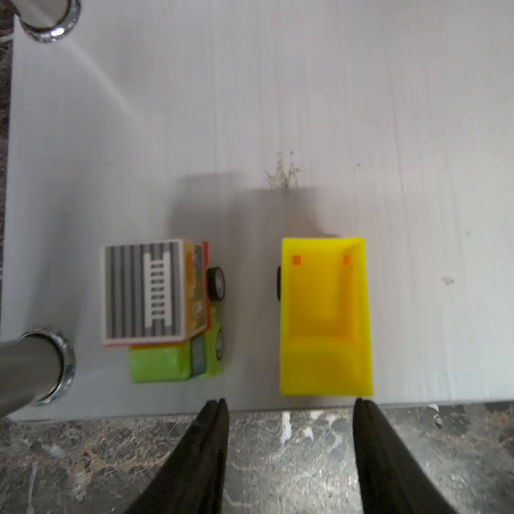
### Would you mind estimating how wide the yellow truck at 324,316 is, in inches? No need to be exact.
Just about 1 in.

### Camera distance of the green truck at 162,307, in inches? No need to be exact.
About 3 in.

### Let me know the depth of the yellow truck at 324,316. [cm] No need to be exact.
Roughly 9 cm.

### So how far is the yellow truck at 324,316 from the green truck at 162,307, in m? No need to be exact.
My estimate is 0.05 m.

